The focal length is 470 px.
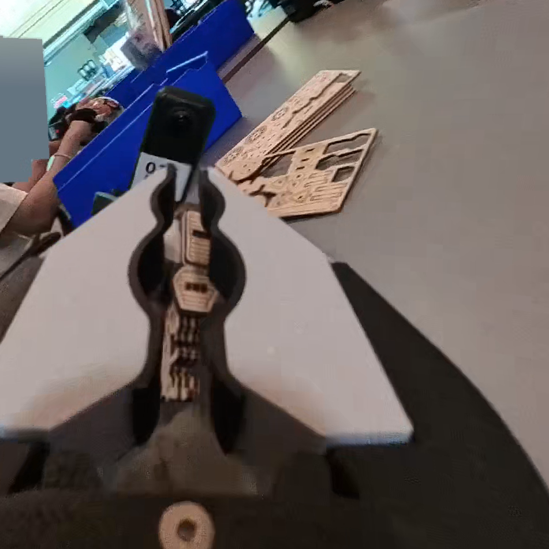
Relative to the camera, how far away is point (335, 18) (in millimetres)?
718

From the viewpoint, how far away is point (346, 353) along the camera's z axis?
0.081 meters

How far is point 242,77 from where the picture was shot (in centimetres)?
83.9

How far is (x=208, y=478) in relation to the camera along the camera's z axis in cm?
24.4

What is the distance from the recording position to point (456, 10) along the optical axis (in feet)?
1.494

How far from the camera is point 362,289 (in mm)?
94

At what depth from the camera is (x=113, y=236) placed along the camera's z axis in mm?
96

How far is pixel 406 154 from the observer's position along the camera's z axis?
13.29 inches

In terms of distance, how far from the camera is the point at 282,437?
73 millimetres
